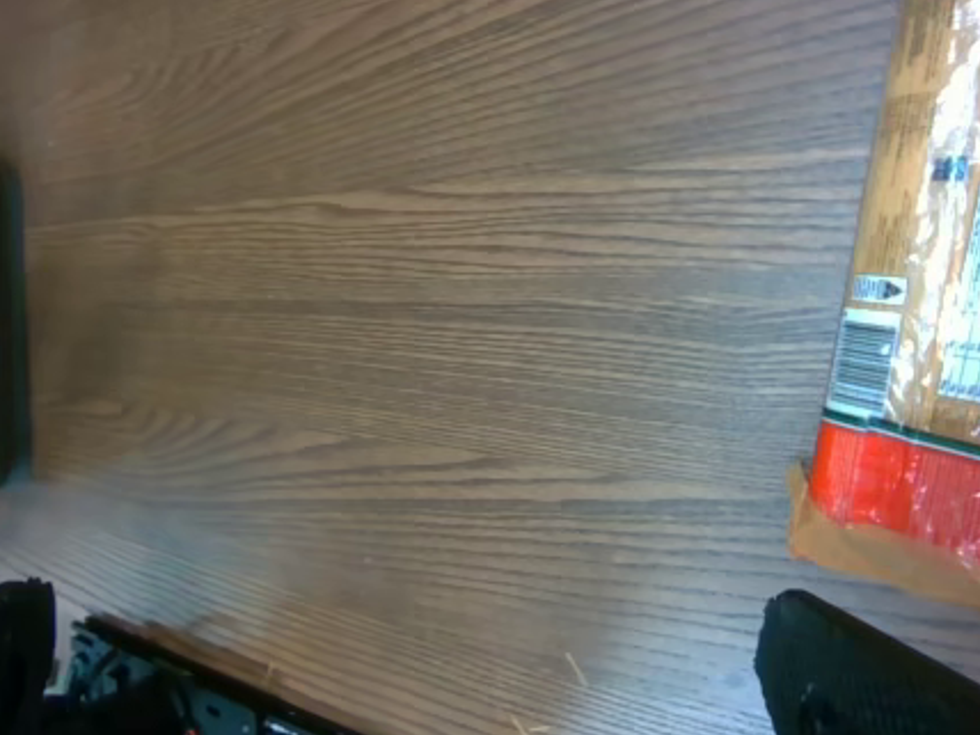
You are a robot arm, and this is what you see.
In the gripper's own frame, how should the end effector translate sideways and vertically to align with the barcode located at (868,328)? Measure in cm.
right: 18.7 and down: 4.6
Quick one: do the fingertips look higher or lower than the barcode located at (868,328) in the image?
lower
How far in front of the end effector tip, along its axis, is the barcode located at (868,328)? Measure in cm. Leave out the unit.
20.8
